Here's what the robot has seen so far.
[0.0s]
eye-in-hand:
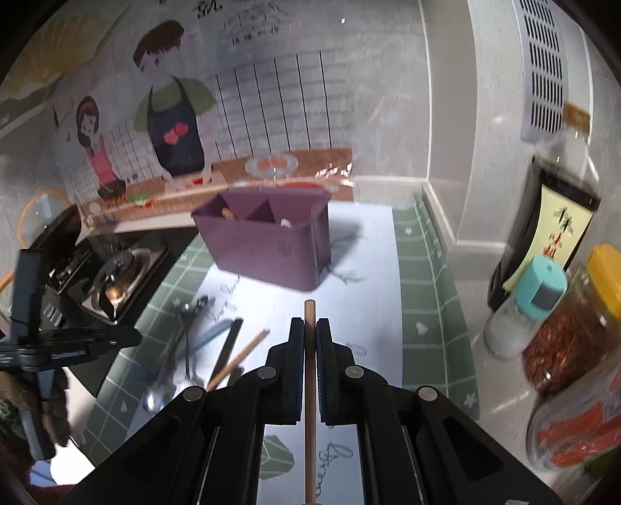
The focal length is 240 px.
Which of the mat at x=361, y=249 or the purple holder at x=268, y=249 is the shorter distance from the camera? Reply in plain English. Going with the purple holder.
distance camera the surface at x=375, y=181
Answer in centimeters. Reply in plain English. About 42.8 centimeters from the camera.
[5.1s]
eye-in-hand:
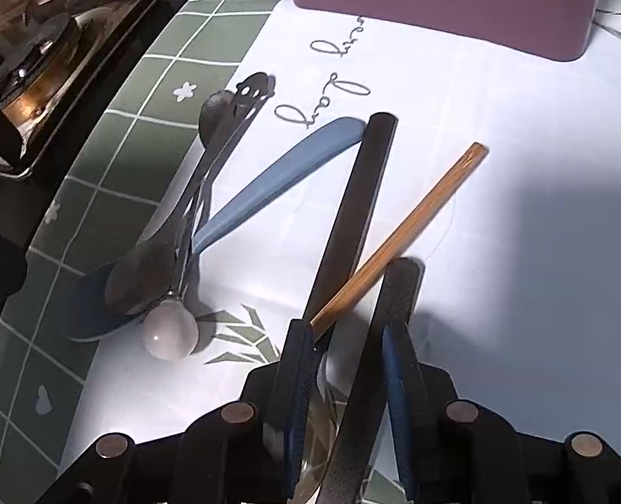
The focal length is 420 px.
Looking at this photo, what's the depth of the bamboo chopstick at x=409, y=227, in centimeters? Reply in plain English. I'd estimate 14.8 centimeters.
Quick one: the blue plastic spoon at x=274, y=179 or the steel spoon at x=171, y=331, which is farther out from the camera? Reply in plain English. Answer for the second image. The blue plastic spoon, it's more distant.
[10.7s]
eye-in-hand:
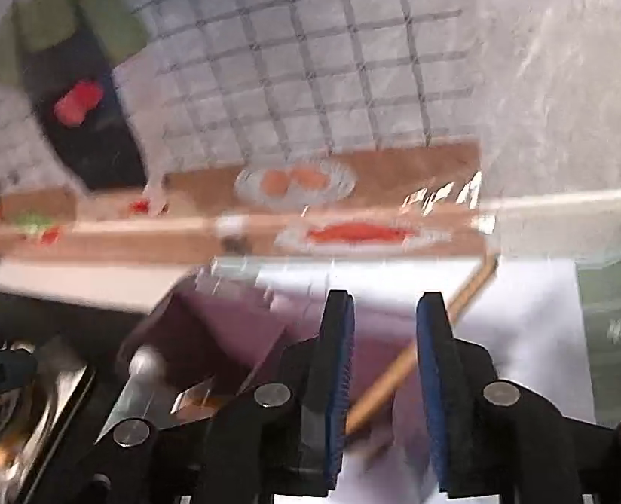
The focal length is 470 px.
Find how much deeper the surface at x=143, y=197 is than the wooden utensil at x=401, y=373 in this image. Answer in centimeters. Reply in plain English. The surface at x=143, y=197 is farther by 26.7 centimeters.
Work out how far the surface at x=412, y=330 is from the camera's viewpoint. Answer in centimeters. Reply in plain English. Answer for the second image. Its depth is about 13.6 centimeters.
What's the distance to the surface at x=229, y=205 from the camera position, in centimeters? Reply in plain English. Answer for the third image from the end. Somewhere near 36.6 centimeters.
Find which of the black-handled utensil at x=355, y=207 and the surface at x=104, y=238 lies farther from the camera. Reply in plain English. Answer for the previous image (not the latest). the surface at x=104, y=238
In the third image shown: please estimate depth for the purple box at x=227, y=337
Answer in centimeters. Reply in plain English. Estimated at 32.4 centimeters.
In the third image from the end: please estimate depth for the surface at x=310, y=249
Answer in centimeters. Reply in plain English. The camera is 27.4 centimeters from the surface at x=310, y=249.
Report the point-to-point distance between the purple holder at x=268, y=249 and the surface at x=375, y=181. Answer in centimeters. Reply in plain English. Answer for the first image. About 26.6 centimeters, straight-line.
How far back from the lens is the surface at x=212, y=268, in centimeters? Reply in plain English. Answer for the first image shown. Its depth is about 38.2 centimeters.
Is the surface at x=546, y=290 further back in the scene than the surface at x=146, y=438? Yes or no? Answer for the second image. No.
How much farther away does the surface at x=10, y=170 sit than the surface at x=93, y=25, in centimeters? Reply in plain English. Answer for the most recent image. The gap is 19.5 centimeters.
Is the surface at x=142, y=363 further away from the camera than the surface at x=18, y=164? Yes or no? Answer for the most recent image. No.
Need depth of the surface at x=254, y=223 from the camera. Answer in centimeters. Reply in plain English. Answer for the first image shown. The camera is 26.5 centimeters from the surface at x=254, y=223.
